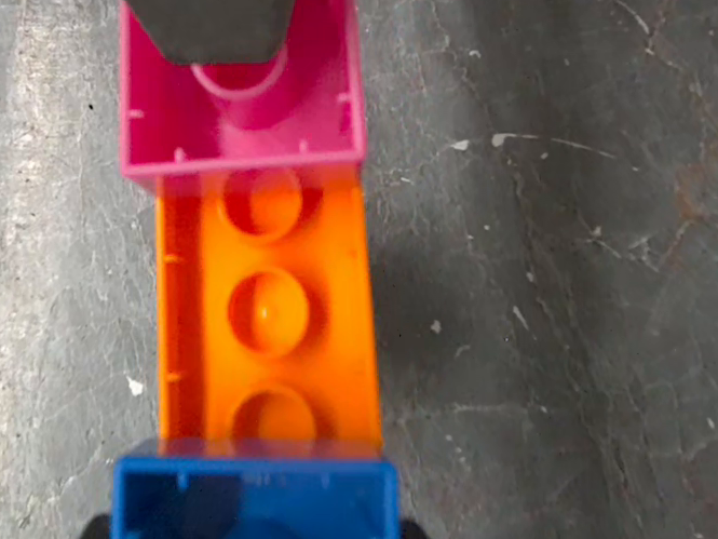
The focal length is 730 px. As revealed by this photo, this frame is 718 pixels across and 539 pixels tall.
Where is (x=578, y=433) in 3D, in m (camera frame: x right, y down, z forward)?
(0.064, 0.044, 0.242)

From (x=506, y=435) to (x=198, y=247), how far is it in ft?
0.516

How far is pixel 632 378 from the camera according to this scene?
0.244 m

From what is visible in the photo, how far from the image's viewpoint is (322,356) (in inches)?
4.19

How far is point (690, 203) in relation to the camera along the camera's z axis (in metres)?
0.247

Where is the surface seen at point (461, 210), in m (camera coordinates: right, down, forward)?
(0.032, -0.020, 0.243)

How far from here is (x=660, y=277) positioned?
245 millimetres

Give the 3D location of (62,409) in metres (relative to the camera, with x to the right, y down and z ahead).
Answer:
(-0.097, 0.041, 0.234)

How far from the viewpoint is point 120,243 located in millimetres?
237

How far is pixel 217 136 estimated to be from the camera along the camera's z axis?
99 mm

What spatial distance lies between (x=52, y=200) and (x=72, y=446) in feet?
0.244

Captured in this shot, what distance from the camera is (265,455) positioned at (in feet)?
0.299

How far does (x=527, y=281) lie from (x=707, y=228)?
5.9 cm

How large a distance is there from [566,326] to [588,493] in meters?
0.045

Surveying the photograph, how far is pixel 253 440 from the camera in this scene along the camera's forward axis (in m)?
0.102

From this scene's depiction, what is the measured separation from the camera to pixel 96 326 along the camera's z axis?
0.236 meters

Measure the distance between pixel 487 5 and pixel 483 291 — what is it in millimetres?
90

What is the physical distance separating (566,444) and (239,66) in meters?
0.184
